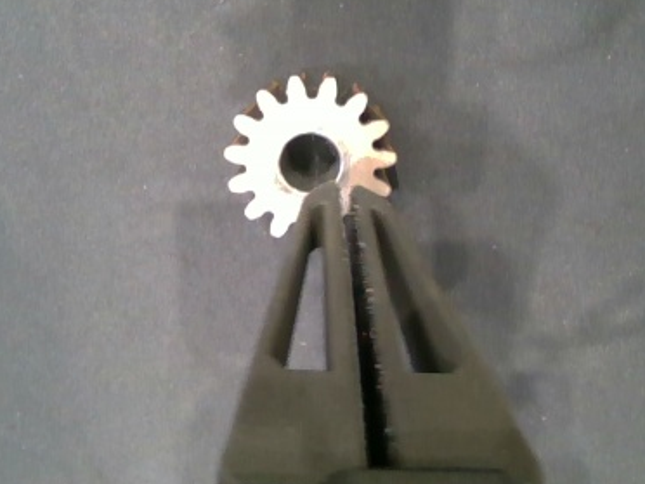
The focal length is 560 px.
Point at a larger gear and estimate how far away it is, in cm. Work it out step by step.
Position in the image: (288, 143)
Edges: (232, 176), (381, 120)
Size in the image = √((381 − 232)² + (176 − 120)²) = 159 px
Physical size ≈ 4.2 cm
Depth = focal length × physical size / size in the image = 560 × 4.2 / 159 = 14.8 cm
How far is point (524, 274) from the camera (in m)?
0.176
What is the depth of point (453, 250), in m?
0.175
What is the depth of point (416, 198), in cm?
17.0
